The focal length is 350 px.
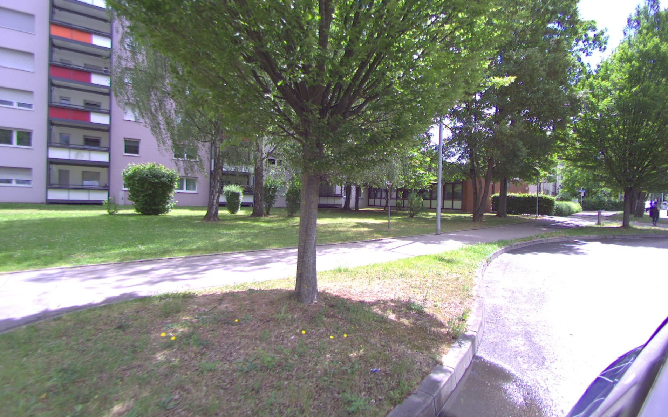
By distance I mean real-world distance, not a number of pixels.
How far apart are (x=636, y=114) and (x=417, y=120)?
1757 centimetres

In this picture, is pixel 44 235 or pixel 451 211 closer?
pixel 44 235

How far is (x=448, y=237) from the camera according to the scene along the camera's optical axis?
1249 centimetres

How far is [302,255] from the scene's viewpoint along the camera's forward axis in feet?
27.5

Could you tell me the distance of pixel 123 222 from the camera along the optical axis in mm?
14464

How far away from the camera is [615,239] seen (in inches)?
559

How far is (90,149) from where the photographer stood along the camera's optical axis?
25162mm

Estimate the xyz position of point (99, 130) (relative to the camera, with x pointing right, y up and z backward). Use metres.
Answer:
(-18.38, 5.86, -26.89)

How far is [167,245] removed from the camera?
9.07 m

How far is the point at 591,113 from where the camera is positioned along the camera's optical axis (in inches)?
671

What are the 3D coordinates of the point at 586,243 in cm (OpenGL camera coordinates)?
(918, -122, -1278)

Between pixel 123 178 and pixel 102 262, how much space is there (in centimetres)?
1392

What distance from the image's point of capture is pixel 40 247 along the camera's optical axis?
853cm

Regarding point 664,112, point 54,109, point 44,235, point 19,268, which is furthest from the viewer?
point 54,109

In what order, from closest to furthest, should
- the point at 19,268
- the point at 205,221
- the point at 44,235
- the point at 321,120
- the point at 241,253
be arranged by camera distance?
the point at 321,120
the point at 19,268
the point at 241,253
the point at 44,235
the point at 205,221

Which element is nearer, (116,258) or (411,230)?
(116,258)

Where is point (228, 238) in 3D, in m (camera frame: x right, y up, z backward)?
(-3.21, -0.88, -10.55)

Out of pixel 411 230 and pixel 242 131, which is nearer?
pixel 242 131

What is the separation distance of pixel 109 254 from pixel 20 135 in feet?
96.8

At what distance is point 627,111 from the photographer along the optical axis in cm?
1704

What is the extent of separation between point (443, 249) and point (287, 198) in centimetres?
1295

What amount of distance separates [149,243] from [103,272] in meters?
3.07

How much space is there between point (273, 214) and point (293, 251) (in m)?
14.4
